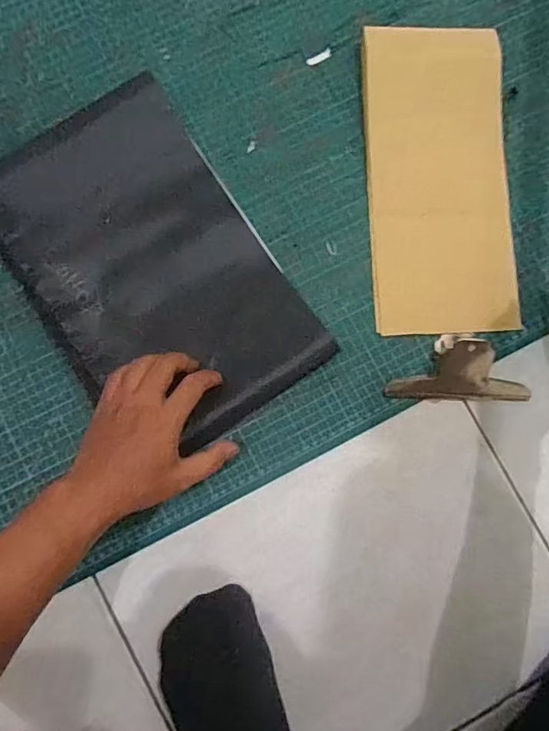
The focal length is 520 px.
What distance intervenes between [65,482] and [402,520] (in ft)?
1.037

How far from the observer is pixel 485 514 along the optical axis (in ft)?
1.689

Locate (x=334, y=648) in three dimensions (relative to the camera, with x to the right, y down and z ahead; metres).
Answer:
(0.057, 0.268, 0.504)

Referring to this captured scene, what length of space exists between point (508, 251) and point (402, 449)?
225 mm

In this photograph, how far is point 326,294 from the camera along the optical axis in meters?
0.520

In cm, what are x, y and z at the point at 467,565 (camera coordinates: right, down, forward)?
(18.9, 19.4, 51.3)

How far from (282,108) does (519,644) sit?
1.899ft

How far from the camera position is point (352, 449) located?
52.2 cm

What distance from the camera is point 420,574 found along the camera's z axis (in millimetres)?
516

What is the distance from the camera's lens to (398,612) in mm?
513

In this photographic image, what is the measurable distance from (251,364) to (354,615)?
26.3 centimetres

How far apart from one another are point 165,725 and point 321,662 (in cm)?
15.3

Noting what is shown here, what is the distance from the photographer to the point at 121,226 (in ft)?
1.672

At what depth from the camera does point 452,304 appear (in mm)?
512

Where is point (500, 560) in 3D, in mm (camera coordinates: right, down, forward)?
(220, 189, 511)

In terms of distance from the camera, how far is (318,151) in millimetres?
523

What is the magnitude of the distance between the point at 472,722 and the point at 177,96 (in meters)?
0.674

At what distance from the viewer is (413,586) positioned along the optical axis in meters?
0.515
